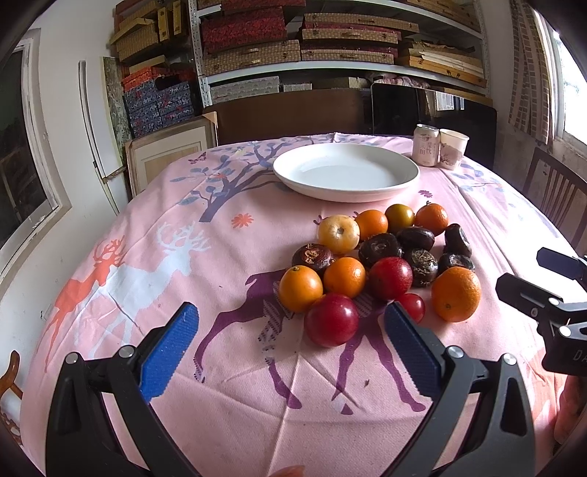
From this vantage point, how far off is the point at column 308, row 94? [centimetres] It's about 103.1 centimetres away.
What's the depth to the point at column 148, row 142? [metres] 1.083 metres or so.
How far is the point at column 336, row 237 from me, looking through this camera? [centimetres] The camera is 22.3 centimetres from the point at column 336, row 237.
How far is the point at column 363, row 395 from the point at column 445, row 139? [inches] I'd say 20.0 inches.
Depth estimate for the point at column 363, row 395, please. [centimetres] Approximately 12.2 centimetres.
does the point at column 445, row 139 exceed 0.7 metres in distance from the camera No
